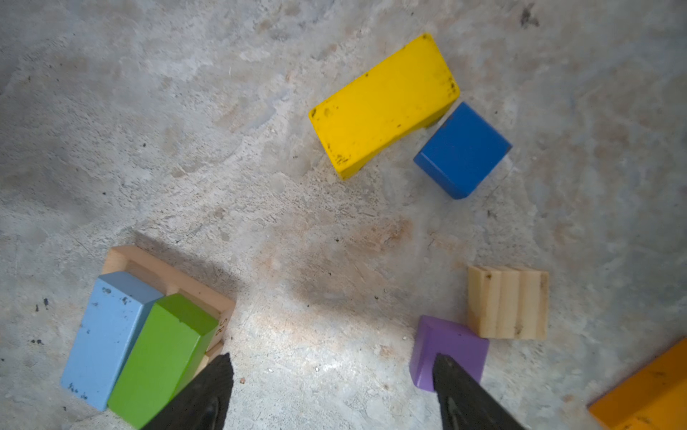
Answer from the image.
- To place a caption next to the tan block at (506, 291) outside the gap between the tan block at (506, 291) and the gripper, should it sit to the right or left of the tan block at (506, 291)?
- Right.
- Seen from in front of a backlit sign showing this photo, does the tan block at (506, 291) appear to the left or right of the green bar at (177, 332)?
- Right.
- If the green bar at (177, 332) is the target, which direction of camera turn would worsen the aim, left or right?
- Right.
